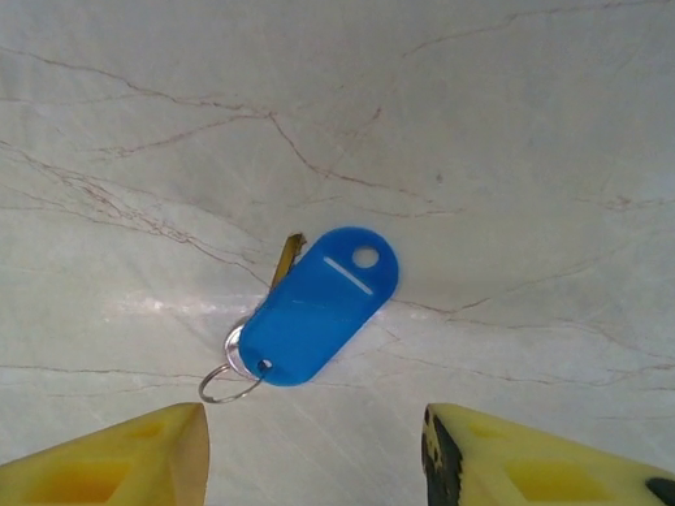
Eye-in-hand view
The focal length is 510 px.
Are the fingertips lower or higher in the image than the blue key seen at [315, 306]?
lower
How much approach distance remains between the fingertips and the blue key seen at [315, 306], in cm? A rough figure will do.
approx. 4 cm
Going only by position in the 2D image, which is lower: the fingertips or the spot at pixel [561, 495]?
the spot at pixel [561, 495]
